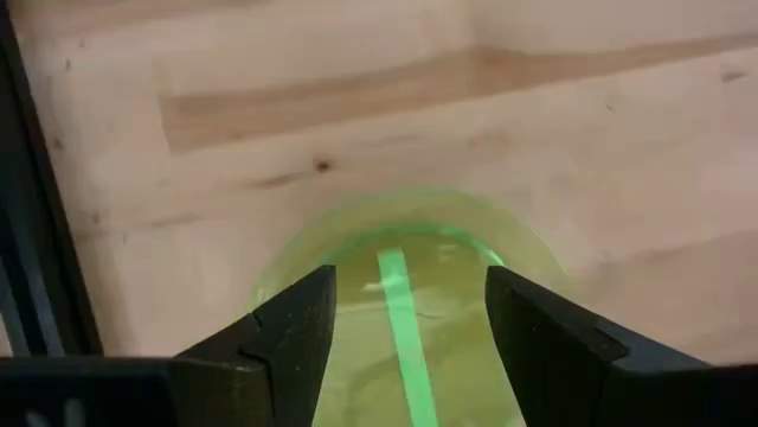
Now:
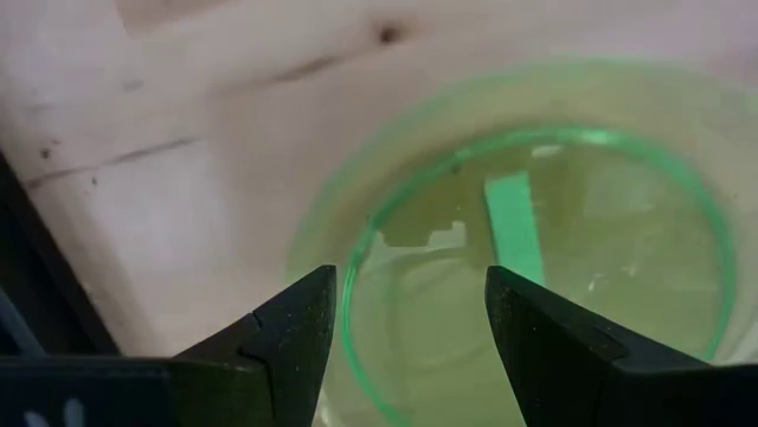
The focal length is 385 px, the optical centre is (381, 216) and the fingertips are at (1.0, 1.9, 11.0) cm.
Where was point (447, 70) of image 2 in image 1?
[356, 188]
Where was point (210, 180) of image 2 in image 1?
[204, 245]
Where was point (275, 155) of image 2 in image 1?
[249, 231]
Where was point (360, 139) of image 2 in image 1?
[302, 224]
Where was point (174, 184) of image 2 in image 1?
[179, 246]
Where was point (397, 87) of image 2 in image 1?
[327, 195]
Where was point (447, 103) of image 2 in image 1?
[355, 207]
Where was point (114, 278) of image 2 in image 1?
[117, 308]
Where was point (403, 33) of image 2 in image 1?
[332, 166]
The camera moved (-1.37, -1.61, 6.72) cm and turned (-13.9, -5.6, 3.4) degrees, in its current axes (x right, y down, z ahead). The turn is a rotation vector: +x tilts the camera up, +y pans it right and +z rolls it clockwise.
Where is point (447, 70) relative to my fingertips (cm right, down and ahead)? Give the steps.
Match in image 1: (356, 188)
Lens distortion: small
With the camera's turn undone = (356, 188) rotated by (13.9, 5.6, -3.4) degrees = (389, 91)
Shift in x = 389 - 447 = -58 px
Pixels from centre = 389 - 381 = 8 px
Depth = (focal length × move right - pixels from centre × move ahead) / shift = (385 × (-1.37) - 8 × 6.72) / (-58) = (-527.45 - 53.76) / (-58) = -581.21 / (-58) = 10.0 cm
Right of the camera = (x - centre x) × depth / focal length = (447 - 381) × 10.0 / 385 = 1.7 cm
Down from the camera = (y - centre y) × depth / focal length = (70 - 216) × 10.0 / 385 = -3.8 cm
From the fingertips = (right, down, depth) - fingertips = (1.7, -3.8, 10.0) - (1.0, 1.9, 11.0) = (0.7, -5.7, -1.0) cm
Between the fingers? no
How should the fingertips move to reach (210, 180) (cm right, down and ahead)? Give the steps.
Match in image 1: (204, 245)
Lens distortion: small
With the camera's turn undone = (204, 245) rotated by (13.9, 5.6, -3.4) degrees = (246, 161)
Shift in x = 246 - 210 = 36 px
Pixels from centre = 246 - 381 = -135 px
Depth = (focal length × move right - pixels from centre × move ahead) / shift = (385 × (-1.37) - (-135) × 6.72) / 36 = (-527.45 - (-907.2)) / 36 = 379.75 / 36 = 10.5 cm
Right of the camera = (x - centre x) × depth / focal length = (210 - 381) × 10.5 / 385 = -4.7 cm
Down from the camera = (y - centre y) × depth / focal length = (180 - 216) × 10.5 / 385 = -1.0 cm
From the fingertips = (right, down, depth) - fingertips = (-4.7, -1.0, 10.5) - (1.0, 1.9, 11.0) = (-5.7, -2.9, -0.5) cm
Between the fingers? no
